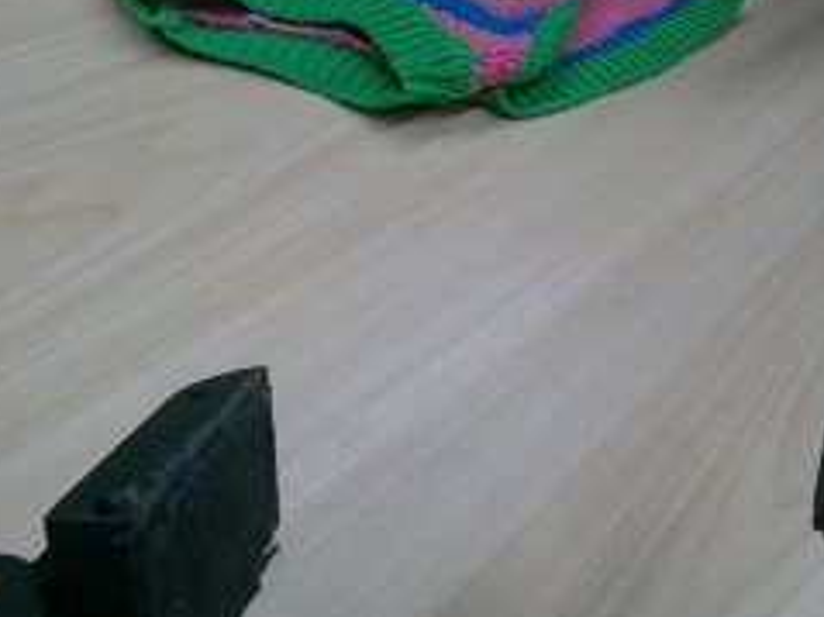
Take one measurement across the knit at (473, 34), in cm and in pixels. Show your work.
Real size ≈ 19.7 cm
Edge pixels: (167, 34), (711, 34)
Apparent size = 711 − 167 = 544 px
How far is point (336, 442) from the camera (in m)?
0.161
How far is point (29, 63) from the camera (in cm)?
22.1
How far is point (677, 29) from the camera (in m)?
0.287
